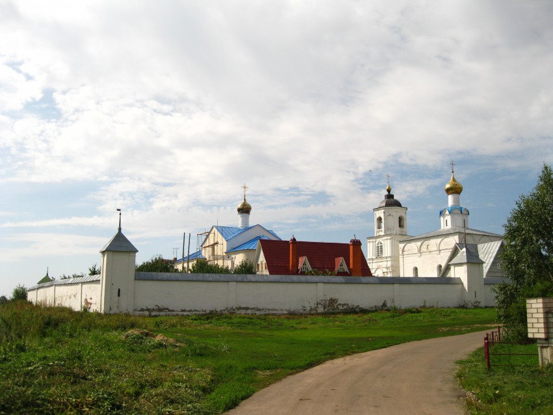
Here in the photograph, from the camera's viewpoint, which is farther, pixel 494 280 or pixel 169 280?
pixel 494 280

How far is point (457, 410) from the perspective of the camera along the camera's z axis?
945cm

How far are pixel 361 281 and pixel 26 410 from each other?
26.9 meters

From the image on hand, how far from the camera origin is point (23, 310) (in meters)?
21.9

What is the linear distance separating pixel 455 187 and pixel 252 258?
25.7 metres

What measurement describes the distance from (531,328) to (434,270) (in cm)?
4661

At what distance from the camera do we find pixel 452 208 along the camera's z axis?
60.1 m

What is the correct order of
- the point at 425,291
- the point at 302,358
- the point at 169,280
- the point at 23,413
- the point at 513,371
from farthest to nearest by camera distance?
the point at 425,291, the point at 169,280, the point at 302,358, the point at 513,371, the point at 23,413

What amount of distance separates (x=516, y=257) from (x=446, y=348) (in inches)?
265

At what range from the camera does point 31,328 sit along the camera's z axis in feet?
55.7

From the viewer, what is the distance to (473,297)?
3541 centimetres

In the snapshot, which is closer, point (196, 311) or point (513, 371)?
point (513, 371)

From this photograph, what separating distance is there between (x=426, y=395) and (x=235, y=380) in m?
4.09

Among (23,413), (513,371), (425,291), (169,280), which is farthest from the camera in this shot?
(425,291)

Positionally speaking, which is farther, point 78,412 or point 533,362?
point 533,362

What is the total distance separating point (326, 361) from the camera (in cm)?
1480

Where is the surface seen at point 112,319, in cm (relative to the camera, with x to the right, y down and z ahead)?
(-631, 431, 2030)

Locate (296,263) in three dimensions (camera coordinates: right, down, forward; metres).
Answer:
(1.60, 4.50, 42.53)

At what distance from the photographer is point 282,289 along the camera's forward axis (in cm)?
3128

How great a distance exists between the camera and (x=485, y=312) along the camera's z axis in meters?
31.5

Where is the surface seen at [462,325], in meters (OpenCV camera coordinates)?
(9.03, 5.72, 25.47)

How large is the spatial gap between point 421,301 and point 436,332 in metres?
11.5

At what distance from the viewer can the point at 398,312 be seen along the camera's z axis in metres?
31.3
